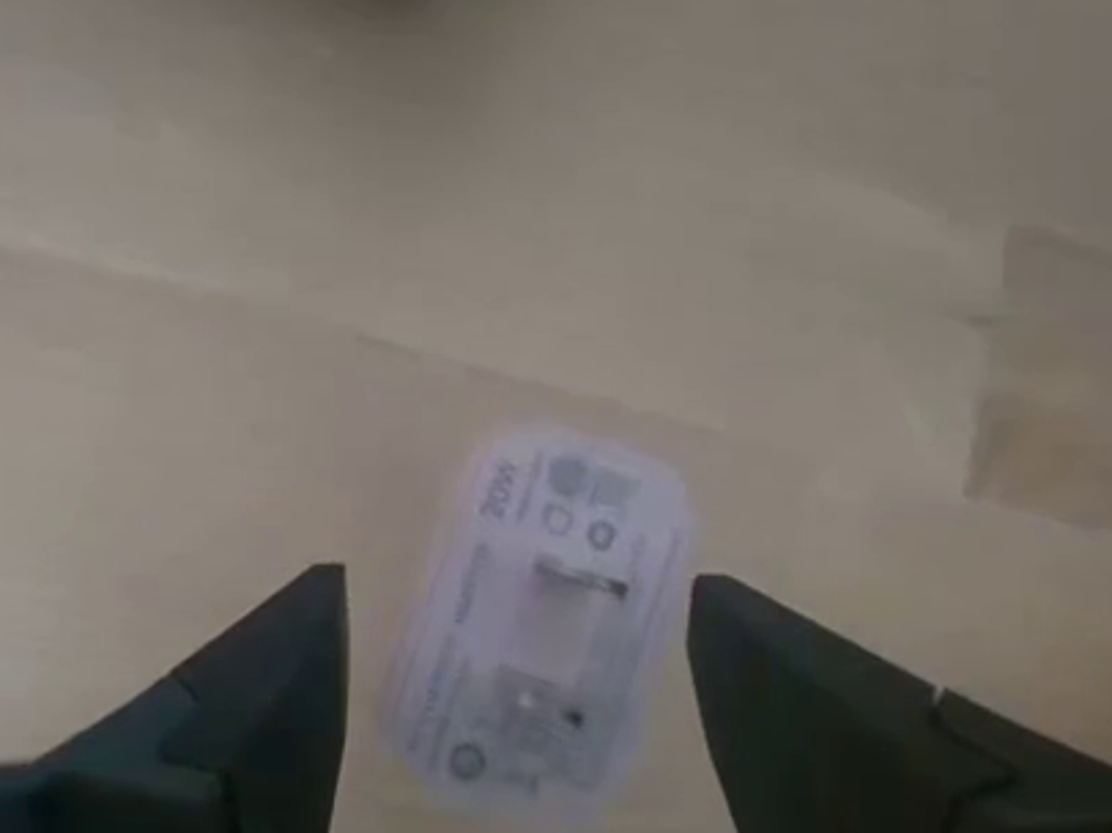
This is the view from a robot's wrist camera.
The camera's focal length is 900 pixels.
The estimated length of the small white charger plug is 56 mm.
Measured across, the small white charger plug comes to 35 mm.
